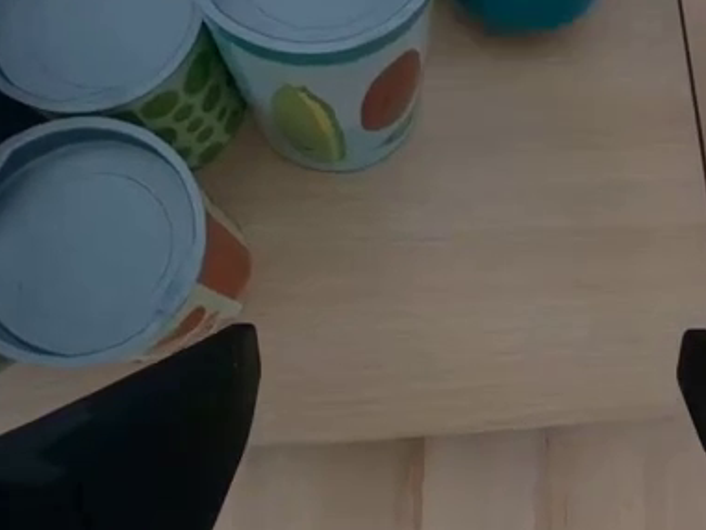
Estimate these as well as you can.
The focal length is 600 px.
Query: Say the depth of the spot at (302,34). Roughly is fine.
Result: 15 cm
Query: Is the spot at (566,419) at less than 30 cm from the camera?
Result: yes
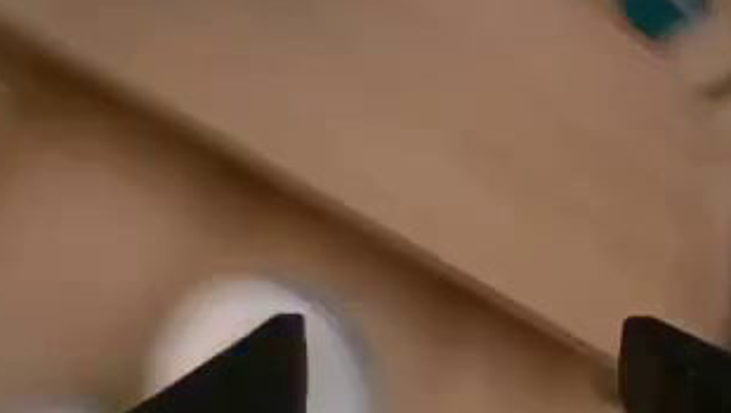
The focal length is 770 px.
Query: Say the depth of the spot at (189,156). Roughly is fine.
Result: 33 cm
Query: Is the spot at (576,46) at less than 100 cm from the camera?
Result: yes
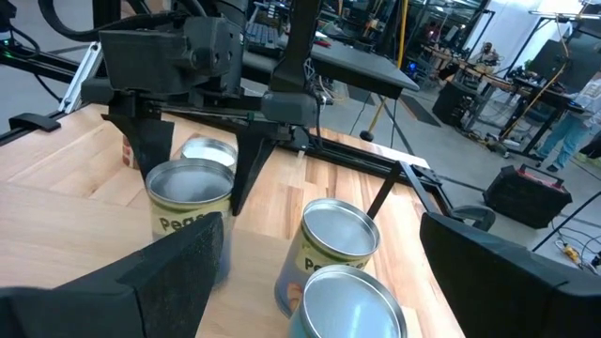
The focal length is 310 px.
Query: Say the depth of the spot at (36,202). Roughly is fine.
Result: 30 cm
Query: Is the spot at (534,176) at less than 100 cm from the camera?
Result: no
